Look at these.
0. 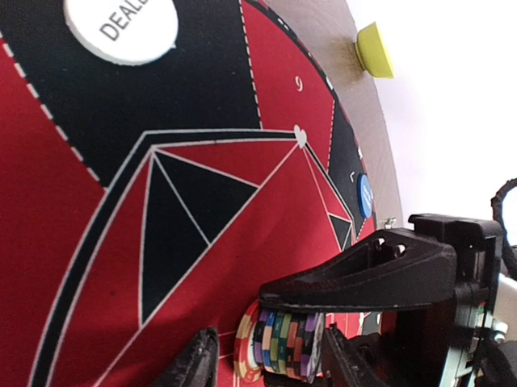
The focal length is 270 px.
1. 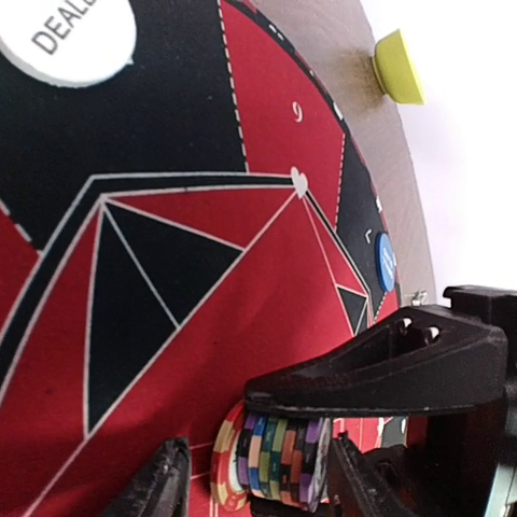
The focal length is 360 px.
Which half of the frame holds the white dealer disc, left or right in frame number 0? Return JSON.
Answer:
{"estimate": "left"}
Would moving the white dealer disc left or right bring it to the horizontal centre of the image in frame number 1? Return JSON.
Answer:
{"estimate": "right"}
